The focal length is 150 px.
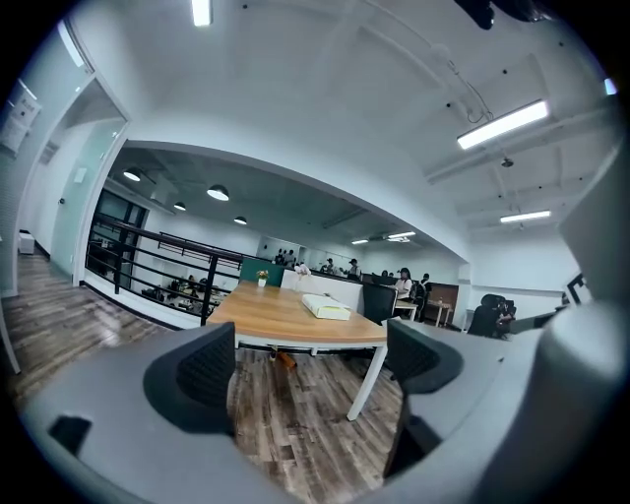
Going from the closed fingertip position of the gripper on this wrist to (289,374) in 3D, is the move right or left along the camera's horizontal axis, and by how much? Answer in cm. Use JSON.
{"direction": "left", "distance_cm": 23.5}

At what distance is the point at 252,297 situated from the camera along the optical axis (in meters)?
0.94

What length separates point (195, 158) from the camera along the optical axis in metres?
3.37

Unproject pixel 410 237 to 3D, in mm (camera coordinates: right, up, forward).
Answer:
(3656, 513, 5018)

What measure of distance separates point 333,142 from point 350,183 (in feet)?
2.30

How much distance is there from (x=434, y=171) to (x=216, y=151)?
393.8cm

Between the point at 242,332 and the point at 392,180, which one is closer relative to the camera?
the point at 242,332

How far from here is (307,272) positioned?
4.790 ft

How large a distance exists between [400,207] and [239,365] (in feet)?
10.04

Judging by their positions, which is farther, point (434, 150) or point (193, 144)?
point (434, 150)

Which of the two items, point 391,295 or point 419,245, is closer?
point 391,295

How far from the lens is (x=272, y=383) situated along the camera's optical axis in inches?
38.52

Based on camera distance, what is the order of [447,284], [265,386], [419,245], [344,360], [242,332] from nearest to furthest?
1. [242,332]
2. [265,386]
3. [344,360]
4. [447,284]
5. [419,245]

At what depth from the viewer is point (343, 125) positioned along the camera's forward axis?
194.4cm

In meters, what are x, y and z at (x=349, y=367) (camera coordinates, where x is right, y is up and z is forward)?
(0.416, -1.349, 1.437)

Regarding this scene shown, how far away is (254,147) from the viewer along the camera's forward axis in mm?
1545

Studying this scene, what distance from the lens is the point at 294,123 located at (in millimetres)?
1707

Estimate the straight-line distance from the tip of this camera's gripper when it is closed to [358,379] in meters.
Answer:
1.76

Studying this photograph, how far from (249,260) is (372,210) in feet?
6.30

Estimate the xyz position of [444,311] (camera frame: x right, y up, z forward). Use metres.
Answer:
(4.249, -1.969, 3.724)

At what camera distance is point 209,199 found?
5.50 metres

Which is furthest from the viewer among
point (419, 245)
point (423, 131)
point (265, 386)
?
point (419, 245)

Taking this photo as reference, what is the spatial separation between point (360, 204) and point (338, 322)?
1823 millimetres

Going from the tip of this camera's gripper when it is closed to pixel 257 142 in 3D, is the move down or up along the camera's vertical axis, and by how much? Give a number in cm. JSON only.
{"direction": "up", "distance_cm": 142.7}

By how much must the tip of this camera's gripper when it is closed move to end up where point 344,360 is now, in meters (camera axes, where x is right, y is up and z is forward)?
(0.362, -1.299, 1.461)

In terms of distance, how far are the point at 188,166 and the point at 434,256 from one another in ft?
30.28

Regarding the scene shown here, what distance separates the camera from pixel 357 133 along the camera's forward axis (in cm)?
204.1
